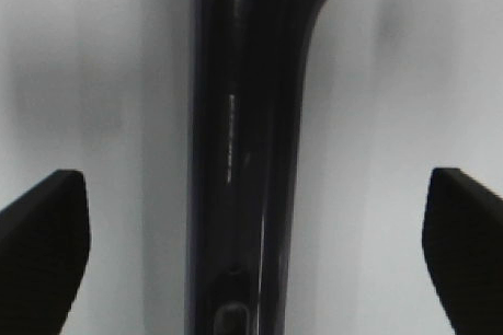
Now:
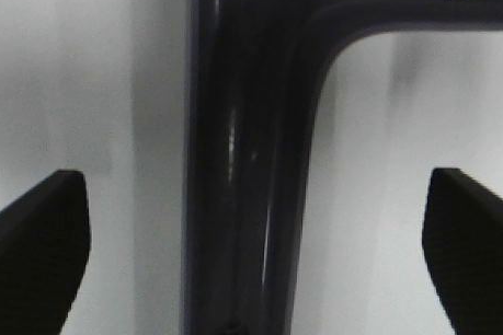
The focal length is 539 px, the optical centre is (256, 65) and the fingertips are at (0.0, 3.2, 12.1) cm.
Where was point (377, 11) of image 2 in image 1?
out of view
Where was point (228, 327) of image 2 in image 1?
[230, 270]
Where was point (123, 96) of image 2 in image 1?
[133, 74]
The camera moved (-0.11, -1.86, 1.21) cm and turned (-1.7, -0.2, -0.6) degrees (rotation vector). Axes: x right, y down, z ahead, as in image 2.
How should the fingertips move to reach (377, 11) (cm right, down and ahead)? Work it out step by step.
In image 1: out of view, so can't triangulate
Depth by eye ≈ 14.6 cm
Right of the camera = (x - centre x) * depth / focal length = (377 - 256) * 14.6 / 539 = 3.3 cm
Down from the camera = (y - centre y) * depth / focal length = (11 - 65) * 14.6 / 539 = -1.5 cm
Offset = (right, down, depth) - fingertips = (3.3, -1.5, 14.6) - (0.0, 3.2, 12.1) = (3.3, -4.7, 2.5) cm
If I closed now, would that point be between the fingertips? no
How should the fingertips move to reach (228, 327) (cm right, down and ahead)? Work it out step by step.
In image 1: (230, 270)
Lens distortion: small
Without the rotation = (230, 270) rotated by (1.7, 0.2, 0.6) degrees = (230, 252)
Parallax in y = 252 - 327 = -75 px
Pixels from centre = 252 - 65 = 187 px
Depth = (focal length * move down - pixels from centre * move ahead) / parallax = (539 * (-1.86) - 187 * 1.21) / (-75) = (-1002.54 - 226.27) / (-75) = -1228.81 / (-75) = 16.4 cm
Right of the camera = (x - centre x) * depth / focal length = (228 - 256) * 16.4 / 539 = -0.9 cm
Down from the camera = (y - centre y) * depth / focal length = (327 - 65) * 16.4 / 539 = 8.0 cm
Offset = (right, down, depth) - fingertips = (-0.9, 8.0, 16.4) - (0.0, 3.2, 12.1) = (-0.9, 4.8, 4.3) cm
If I closed now, would that point be between the fingertips? no
